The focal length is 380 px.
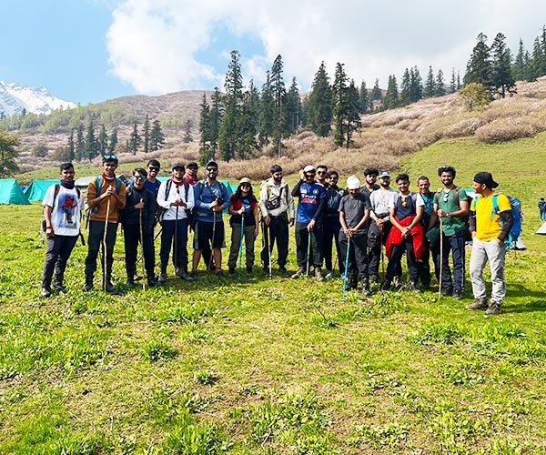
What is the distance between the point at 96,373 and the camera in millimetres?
5207

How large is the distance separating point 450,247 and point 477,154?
39.6 metres

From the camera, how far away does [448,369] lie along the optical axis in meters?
5.15

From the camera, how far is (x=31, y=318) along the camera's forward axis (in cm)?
691

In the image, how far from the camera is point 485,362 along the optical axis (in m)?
5.36

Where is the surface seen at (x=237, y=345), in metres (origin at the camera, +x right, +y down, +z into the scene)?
(-0.57, 1.85, 6.03)

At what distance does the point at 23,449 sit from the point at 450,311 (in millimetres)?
7016

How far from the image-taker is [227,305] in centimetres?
786

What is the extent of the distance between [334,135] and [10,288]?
2697 inches

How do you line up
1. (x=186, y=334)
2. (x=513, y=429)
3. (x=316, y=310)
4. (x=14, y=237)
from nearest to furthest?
1. (x=513, y=429)
2. (x=186, y=334)
3. (x=316, y=310)
4. (x=14, y=237)

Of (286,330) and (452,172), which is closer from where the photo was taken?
(286,330)

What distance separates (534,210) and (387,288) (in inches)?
826

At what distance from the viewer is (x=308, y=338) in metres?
6.26

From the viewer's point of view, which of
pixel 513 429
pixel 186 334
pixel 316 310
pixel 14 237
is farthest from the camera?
pixel 14 237

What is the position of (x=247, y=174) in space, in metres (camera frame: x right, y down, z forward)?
(-3.48, -7.41, 53.34)

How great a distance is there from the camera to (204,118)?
79375mm

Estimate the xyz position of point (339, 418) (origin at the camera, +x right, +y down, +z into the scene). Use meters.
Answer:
(0.74, 2.12, 4.26)

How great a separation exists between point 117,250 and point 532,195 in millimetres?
28309

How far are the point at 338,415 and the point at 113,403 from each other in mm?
2642

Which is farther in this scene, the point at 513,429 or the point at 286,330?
the point at 286,330

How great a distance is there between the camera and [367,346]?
599cm

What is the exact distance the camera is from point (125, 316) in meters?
7.17
